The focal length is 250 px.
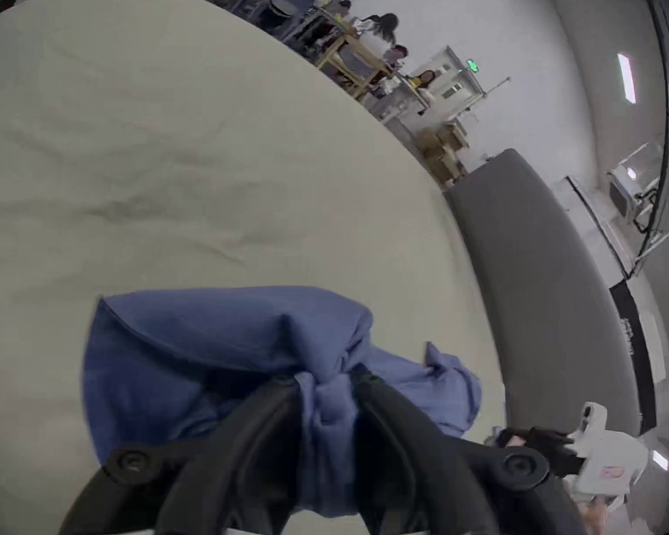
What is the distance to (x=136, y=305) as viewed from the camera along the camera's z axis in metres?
0.109

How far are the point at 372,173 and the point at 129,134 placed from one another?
56.7 centimetres

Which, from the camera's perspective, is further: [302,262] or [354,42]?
[354,42]

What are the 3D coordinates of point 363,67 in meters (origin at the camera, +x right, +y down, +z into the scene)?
(0.314, -2.082, 2.069)

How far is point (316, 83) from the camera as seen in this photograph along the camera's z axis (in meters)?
0.739

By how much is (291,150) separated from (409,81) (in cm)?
302.9

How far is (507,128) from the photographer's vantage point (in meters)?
5.215

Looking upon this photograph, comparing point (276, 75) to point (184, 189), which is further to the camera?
point (276, 75)

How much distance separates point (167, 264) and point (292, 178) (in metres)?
0.248

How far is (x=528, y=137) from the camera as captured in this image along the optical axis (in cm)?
531.0

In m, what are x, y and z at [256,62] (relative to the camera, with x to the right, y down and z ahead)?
(-0.209, -0.555, 0.511)

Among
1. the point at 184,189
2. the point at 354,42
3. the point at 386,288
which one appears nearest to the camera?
the point at 184,189

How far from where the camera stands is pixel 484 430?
0.492m

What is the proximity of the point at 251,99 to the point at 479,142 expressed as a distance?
295.02 inches

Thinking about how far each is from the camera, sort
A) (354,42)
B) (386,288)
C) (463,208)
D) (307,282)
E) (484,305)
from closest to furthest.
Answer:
(307,282)
(386,288)
(484,305)
(463,208)
(354,42)

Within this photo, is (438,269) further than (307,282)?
Yes

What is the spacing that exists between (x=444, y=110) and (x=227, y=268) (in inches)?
275.19

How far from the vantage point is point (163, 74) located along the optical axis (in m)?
0.268

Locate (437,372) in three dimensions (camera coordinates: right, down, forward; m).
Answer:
(0.185, 0.190, 0.405)

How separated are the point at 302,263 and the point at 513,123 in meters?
7.965

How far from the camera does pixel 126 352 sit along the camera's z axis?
0.320ft

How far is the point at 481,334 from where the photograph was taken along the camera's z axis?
74.5 centimetres

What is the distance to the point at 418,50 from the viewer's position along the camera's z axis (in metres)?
3.898
